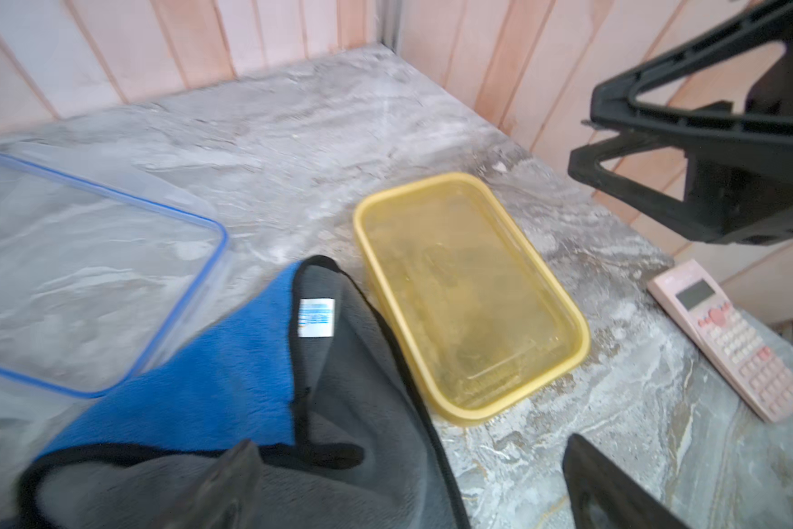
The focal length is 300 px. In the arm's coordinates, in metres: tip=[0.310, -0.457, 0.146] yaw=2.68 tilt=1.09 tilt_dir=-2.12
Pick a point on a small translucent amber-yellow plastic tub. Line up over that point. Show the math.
Small translucent amber-yellow plastic tub: at (466, 291)
Where the gripper would land: (380, 477)
Gap right in the image: about 0.075 m
Gap up in the image: about 0.144 m
Image right, in the arm's axes = (cos(yaw), sin(yaw)) = (cos(2.68), sin(2.68)) = (-0.895, 0.445)
Image up, in the arm's axes = (-sin(yaw), cos(yaw)) = (-0.445, -0.895)
Move = gap right * image right + gap up * image up = 0.075 * (-0.895, 0.445) + 0.144 * (-0.445, -0.895) = (-0.131, -0.096) m
New position = tip + move = (0.310, -0.457) + (-0.131, -0.096) = (0.179, -0.553) m
Distance to move = sqrt((-0.131)^2 + (-0.096)^2) = 0.162 m
Already lined up (within 0.02 m)? 0.162 >= 0.02, so no
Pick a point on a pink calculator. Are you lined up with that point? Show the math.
Pink calculator: at (728, 339)
Where the gripper would land: (380, 477)
Gap right in the image: about 0.345 m
Gap up in the image: about 0.116 m
Image right, in the arm's axes = (cos(yaw), sin(yaw)) = (cos(2.68), sin(2.68)) = (-0.895, 0.445)
Image up, in the arm's axes = (-sin(yaw), cos(yaw)) = (-0.445, -0.895)
Move = gap right * image right + gap up * image up = 0.345 * (-0.895, 0.445) + 0.116 * (-0.445, -0.895) = (-0.360, 0.050) m
New position = tip + move = (0.310, -0.457) + (-0.360, 0.050) = (-0.050, -0.407) m
Distance to move = sqrt((-0.360)^2 + 0.050^2) = 0.363 m
Lined up (within 0.02 m)? 0.363 >= 0.02, so no
